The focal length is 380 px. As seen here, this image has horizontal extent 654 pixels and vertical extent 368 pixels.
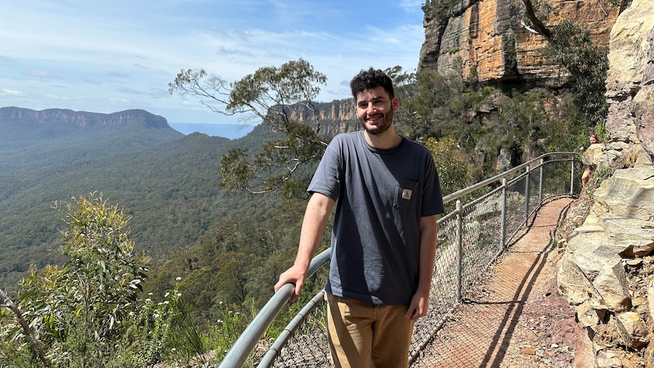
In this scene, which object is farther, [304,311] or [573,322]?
[573,322]

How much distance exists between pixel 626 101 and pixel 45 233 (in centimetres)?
8758

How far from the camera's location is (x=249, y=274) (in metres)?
26.5

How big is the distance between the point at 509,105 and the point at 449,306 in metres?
22.4

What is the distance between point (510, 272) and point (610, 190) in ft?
6.35

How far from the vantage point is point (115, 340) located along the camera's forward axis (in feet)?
12.6

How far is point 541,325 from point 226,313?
8.89 ft

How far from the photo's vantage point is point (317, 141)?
16.0 metres

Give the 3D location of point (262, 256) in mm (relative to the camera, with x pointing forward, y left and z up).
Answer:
(33438, 5632, -6332)

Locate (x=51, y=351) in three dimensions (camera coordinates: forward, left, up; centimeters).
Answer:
(347, 251, -153)

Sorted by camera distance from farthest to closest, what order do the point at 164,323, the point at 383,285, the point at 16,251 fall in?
the point at 16,251 > the point at 164,323 > the point at 383,285

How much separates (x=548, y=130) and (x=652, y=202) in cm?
2009

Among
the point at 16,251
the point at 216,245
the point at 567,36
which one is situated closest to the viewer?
the point at 567,36

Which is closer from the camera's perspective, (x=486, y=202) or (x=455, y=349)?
(x=455, y=349)

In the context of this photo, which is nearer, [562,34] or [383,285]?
[383,285]

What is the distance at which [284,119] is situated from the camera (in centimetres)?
1596

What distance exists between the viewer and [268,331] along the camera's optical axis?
13.3ft

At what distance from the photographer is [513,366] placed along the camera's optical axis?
8.37 feet

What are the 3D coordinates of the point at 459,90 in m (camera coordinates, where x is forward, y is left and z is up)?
(28.42, -9.89, 6.97)

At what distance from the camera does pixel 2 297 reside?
10.8ft

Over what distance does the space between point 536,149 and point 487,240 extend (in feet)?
60.1

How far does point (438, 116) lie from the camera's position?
26500mm

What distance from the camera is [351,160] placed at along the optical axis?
4.98ft
